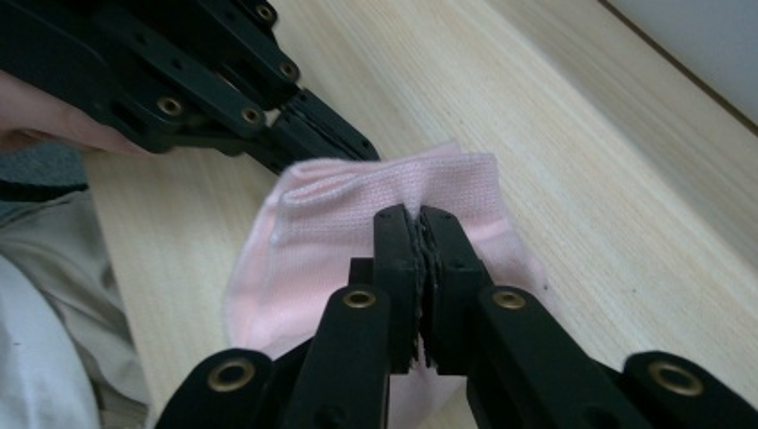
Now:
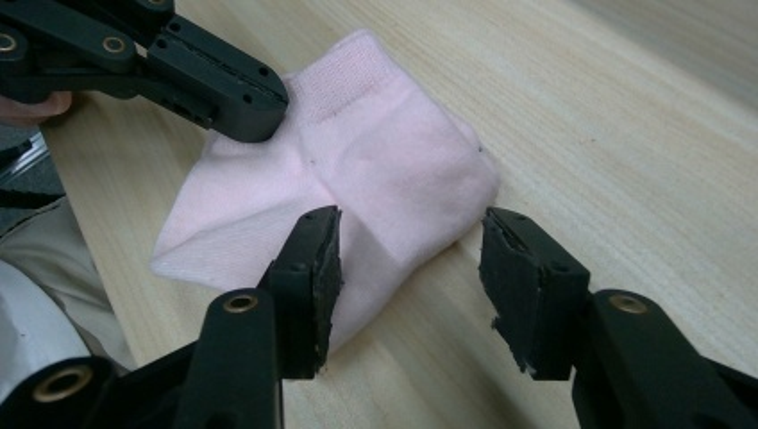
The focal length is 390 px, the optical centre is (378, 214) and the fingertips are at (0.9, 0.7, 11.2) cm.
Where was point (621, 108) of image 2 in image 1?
[663, 263]
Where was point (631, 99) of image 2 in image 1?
[673, 256]
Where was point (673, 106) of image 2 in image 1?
[709, 273]
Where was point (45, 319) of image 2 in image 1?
[43, 329]
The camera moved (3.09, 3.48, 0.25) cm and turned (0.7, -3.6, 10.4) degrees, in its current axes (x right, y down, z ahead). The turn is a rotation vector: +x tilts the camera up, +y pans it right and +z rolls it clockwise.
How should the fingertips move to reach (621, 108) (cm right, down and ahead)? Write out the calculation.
In image 1: (663, 263)
Lens distortion: small
With the camera's turn undone = (663, 263) rotated by (-0.7, 3.6, -10.4) degrees = (708, 213)
Shift in y = 213 - 108 = 105 px
Pixels from centre = 213 - 214 = -1 px
Depth = (focal length · move down - pixels from centre · move ahead) / shift = (390 · 3.48 - (-1) · 0.25) / 105 = (1357.2 - (-0.25)) / 105 = 1357.45 / 105 = 12.9 cm
Right of the camera = (x - centre x) · depth / focal length = (621 - 378) · 12.9 / 390 = 8.0 cm
Down from the camera = (y - centre y) · depth / focal length = (108 - 214) · 12.9 / 390 = -3.5 cm
From the fingertips = (right, down, depth) - fingertips = (8.0, -3.5, 12.9) - (0.9, 0.7, 11.2) = (7.1, -4.2, 1.7) cm
Is that point where the fingertips would close? no
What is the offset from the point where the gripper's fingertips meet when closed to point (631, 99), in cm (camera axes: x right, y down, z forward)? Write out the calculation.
In image 1: (673, 256)
Lens distortion: small
With the camera's turn undone = (673, 256) rotated by (-0.7, 3.6, -10.4) degrees = (717, 204)
Shift in y = 204 - 99 = 105 px
Pixels from centre = 204 - 214 = -10 px
Depth = (focal length · move down - pixels from centre · move ahead) / shift = (390 · 3.48 - (-10) · 0.25) / 105 = (1357.2 - (-2.5)) / 105 = 1359.7 / 105 = 12.9 cm
Right of the camera = (x - centre x) · depth / focal length = (631 - 378) · 12.9 / 390 = 8.4 cm
Down from the camera = (y - centre y) · depth / focal length = (99 - 214) · 12.9 / 390 = -3.8 cm
From the fingertips = (right, down, depth) - fingertips = (8.4, -3.8, 12.9) - (0.9, 0.7, 11.2) = (7.5, -4.5, 1.7) cm
Is that point where the fingertips would close? no
